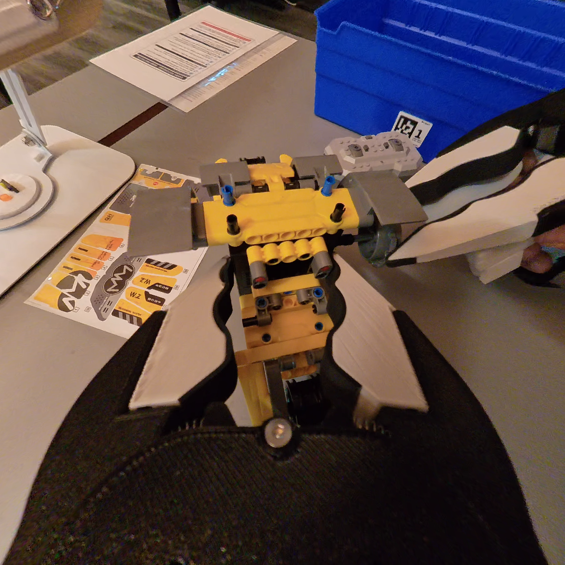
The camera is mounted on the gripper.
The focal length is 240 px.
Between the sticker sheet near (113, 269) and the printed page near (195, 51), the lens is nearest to the sticker sheet.
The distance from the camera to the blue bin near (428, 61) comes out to 227 mm.
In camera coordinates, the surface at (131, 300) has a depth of 217 mm.
